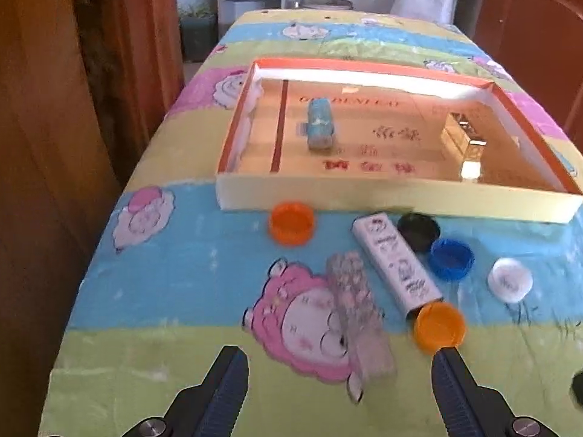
what depth is the orange plastic bottle cap at <290, 220> at
Maybe 25.2 centimetres.
Distance between the black bottle cap at <417, 228> and the blue bottle cap at <451, 258> please
3.1 centimetres
Does the orange plastic bottle cap at <290, 220> surpass 1 centimetre in width? (Y/N)
Y
Depth to the black bottle cap at <417, 228>, please.
25.3 centimetres.
